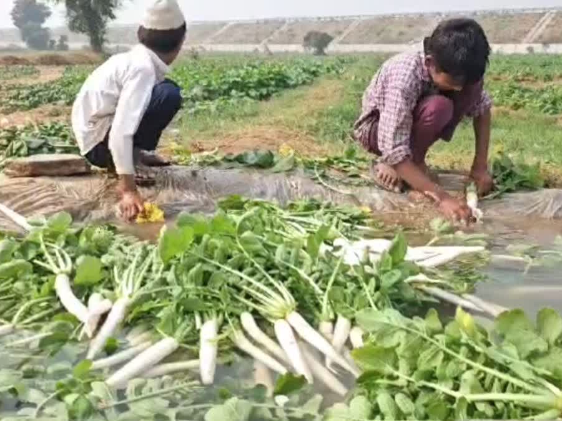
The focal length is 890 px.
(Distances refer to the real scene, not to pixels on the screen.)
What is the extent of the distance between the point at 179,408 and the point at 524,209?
10.9 ft

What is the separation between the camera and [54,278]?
10.3 ft

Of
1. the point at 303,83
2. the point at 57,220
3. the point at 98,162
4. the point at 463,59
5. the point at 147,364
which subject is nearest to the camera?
the point at 147,364

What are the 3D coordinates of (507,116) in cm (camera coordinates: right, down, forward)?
(296, -122, 1158)

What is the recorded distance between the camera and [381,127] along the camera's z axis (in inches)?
196

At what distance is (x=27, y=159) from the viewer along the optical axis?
16.8ft

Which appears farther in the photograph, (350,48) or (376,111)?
(350,48)

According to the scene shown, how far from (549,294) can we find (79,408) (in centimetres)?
195

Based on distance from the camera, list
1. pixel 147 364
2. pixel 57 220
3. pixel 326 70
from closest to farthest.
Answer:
pixel 147 364 → pixel 57 220 → pixel 326 70

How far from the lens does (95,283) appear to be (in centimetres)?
315

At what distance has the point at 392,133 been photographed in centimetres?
486

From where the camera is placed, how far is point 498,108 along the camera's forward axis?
509 inches

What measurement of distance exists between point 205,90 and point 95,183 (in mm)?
10643

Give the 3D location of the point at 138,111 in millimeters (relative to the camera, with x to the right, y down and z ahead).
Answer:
(-741, -514, 4644)

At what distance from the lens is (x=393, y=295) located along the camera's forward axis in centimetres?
296

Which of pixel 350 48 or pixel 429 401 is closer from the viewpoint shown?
pixel 429 401

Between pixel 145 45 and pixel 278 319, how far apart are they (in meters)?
2.51

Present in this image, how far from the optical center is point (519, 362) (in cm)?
207

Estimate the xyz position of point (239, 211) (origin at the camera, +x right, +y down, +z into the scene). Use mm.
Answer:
(-190, 6, 4064)

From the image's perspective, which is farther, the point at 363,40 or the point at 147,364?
the point at 363,40

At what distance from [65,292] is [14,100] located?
13489 mm

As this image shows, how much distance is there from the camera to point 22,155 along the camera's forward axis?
18.6 feet

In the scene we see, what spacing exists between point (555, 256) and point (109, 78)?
2.51 metres
